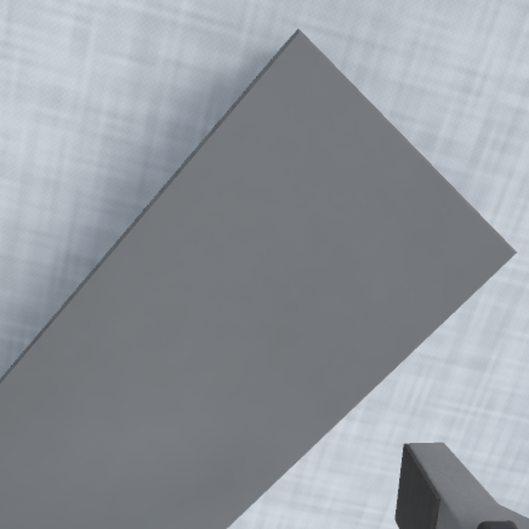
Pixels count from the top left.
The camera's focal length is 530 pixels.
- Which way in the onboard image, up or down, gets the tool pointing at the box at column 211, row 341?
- up
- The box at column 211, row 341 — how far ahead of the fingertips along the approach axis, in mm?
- 33 mm
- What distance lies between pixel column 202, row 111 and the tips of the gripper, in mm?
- 103 mm
